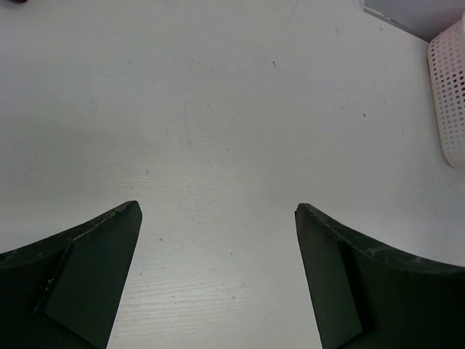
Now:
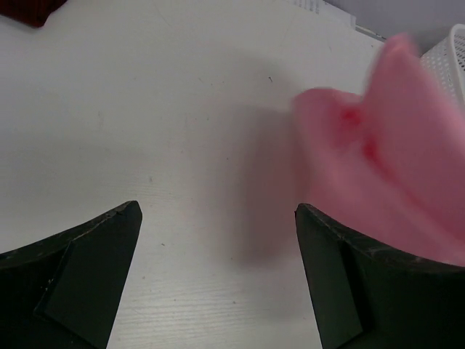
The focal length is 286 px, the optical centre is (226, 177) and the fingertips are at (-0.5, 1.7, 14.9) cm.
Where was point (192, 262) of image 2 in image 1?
[191, 257]
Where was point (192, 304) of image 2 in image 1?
[190, 300]
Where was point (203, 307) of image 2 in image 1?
[202, 303]
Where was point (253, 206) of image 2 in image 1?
[255, 200]
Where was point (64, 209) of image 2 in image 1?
[55, 202]
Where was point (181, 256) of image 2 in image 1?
[179, 251]
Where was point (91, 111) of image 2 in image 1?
[83, 97]
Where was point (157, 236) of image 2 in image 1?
[154, 231]
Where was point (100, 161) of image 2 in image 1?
[93, 152]
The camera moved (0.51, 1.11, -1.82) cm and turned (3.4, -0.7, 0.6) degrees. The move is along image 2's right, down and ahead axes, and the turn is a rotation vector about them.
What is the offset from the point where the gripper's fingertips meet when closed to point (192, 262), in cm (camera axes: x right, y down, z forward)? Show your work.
Same point in image 1: (191, 257)
Lens distortion: small
Corrected for the turn = (191, 257) rotated by (-3.4, 0.7, -0.6) degrees = (195, 276)
Parallax in y = 276 - 262 = 14 px
Pixels from centre = 276 - 177 = 99 px
Depth = (focal length · move down - pixels from centre · move ahead) / parallax = (286 · 1.11 - 99 · (-1.82)) / 14 = (317.46 - (-180.18)) / 14 = 497.64 / 14 = 35.5 cm
Right of the camera = (x - centre x) · depth / focal length = (192 - 226) · 35.5 / 286 = -4.2 cm
Down from the camera = (y - centre y) · depth / focal length = (262 - 177) · 35.5 / 286 = 10.6 cm
Offset = (right, down, depth) - fingertips = (-4.2, 10.6, 35.5) - (-0.5, 1.7, 14.9) = (-3.7, 8.9, 20.6) cm
Between the fingers? no
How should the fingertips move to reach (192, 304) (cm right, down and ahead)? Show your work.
Same point in image 1: (190, 300)
Lens distortion: small
Corrected for the turn = (190, 300) rotated by (-3.4, 0.7, -0.6) degrees = (194, 321)
Parallax in y = 321 - 304 = 17 px
Pixels from centre = 321 - 177 = 144 px
Depth = (focal length · move down - pixels from centre · move ahead) / parallax = (286 · 1.11 - 144 · (-1.82)) / 17 = (317.46 - (-262.08)) / 17 = 579.54 / 17 = 34.1 cm
Right of the camera ≈ -4.2 cm
Down from the camera ≈ 15.2 cm
Offset = (right, down, depth) - fingertips = (-4.2, 15.2, 34.1) - (-0.5, 1.7, 14.9) = (-3.7, 13.5, 19.2) cm
Between the fingers? no
